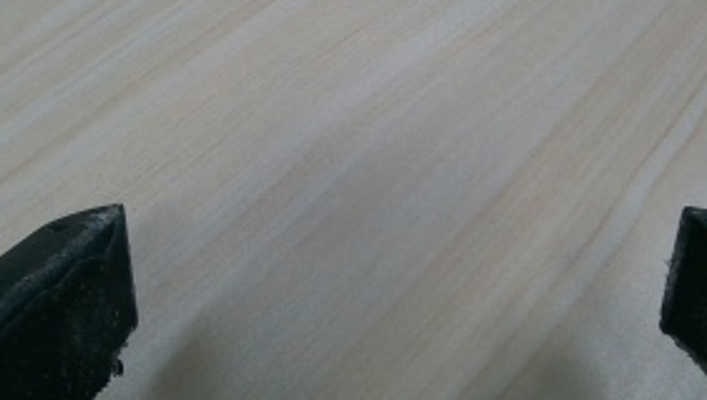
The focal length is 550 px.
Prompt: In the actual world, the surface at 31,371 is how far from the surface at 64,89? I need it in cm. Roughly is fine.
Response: Roughly 10 centimeters.

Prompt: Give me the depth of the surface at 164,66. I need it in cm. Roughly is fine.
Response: Roughly 15 centimeters.

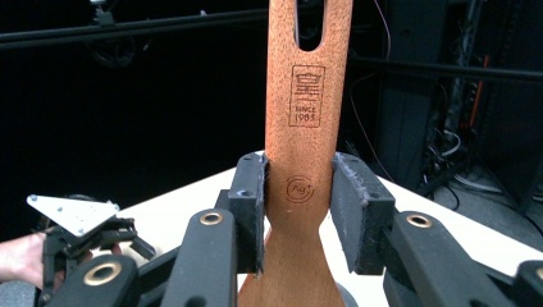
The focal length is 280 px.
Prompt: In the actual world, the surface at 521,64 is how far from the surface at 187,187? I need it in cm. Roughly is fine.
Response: Roughly 164 centimeters.

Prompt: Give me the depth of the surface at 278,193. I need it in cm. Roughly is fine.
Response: Roughly 10 centimeters.

